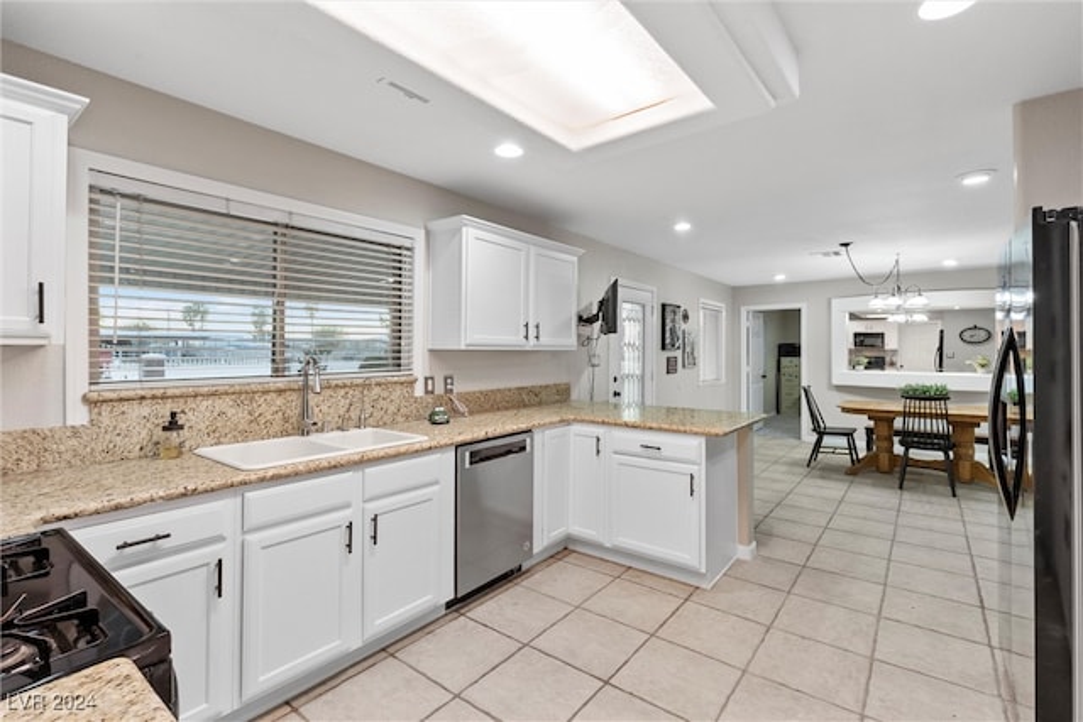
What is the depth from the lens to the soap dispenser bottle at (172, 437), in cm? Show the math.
Edges: (171, 410), (170, 459)
Real span parallel to the image plane ≈ 19.4 cm
Span in pixels = √((171 - 170)² + (459 - 410)²) = 49 px
Focal length ≈ 520 px
Depth = focal length × real span / span in pixels = 520 × 19.4 / 49 = 205.9 cm
